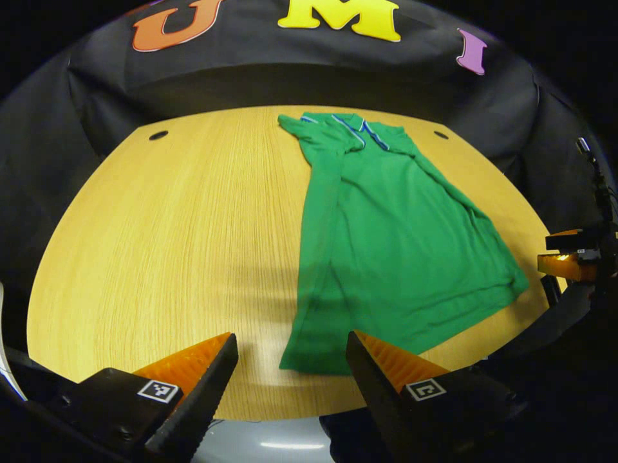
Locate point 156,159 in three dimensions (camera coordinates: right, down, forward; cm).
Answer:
(-28.8, -15.8, 29.0)

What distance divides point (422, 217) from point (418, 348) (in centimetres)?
17.2

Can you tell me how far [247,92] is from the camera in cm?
40.4

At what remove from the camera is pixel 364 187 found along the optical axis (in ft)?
0.836

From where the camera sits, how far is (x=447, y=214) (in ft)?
0.782

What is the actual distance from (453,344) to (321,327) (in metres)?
0.142

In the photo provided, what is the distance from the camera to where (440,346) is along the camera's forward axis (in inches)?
5.41

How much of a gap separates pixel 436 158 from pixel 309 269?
1.221 ft

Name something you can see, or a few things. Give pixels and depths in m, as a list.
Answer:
- green shirt (396, 244): 0.205 m
- wooden desk (176, 244): 0.190 m

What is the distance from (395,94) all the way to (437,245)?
548mm

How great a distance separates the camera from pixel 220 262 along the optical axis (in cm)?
18.2

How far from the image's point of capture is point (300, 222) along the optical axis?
219 mm

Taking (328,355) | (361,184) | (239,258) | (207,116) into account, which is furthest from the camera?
(207,116)

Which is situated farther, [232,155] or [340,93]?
[340,93]

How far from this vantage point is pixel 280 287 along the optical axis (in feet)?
0.569

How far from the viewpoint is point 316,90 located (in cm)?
43.3

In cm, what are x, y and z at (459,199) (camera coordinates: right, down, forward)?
(23.6, -5.8, 25.5)

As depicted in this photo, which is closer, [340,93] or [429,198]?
[429,198]
